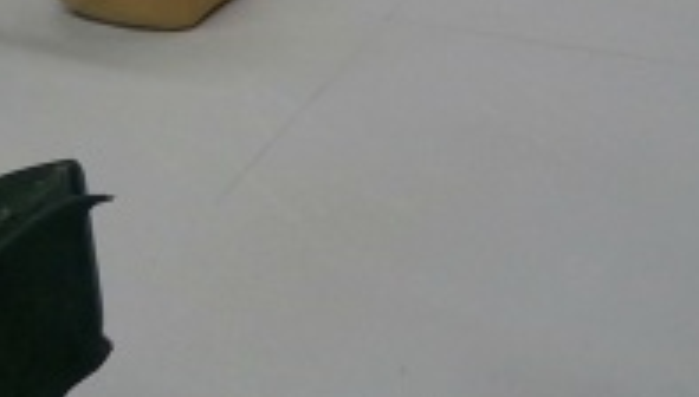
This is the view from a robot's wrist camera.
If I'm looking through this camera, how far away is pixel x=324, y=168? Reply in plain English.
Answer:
Roughly 25 cm.
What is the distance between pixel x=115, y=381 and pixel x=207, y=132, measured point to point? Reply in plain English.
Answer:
10 cm
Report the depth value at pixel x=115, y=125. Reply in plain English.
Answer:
27 cm, roughly.
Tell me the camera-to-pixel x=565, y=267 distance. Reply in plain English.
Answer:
Approximately 21 cm.
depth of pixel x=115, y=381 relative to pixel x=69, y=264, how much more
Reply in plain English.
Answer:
That's about 11 cm.
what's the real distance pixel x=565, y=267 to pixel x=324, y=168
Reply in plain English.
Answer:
That's roughly 8 cm.
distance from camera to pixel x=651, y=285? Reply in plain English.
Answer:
I'd estimate 20 cm.
